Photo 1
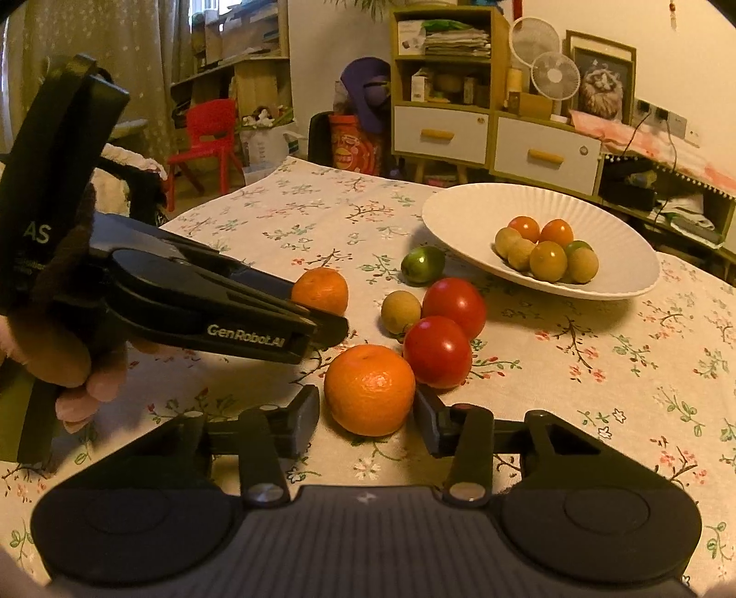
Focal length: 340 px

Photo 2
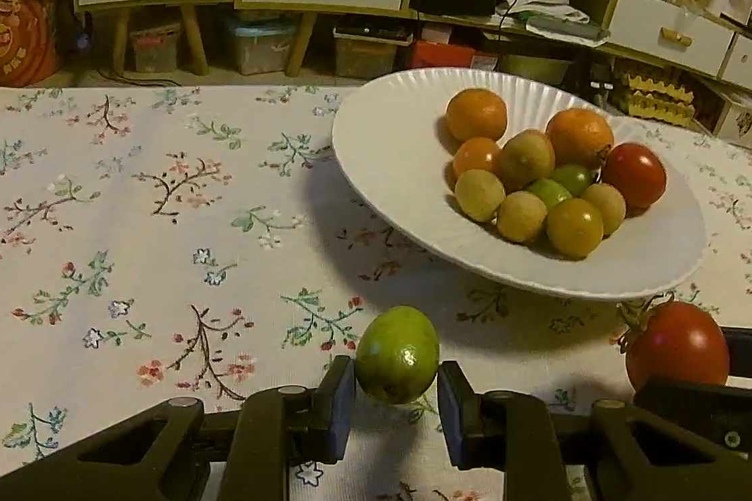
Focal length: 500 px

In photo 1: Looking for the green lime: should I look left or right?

right

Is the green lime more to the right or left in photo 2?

right

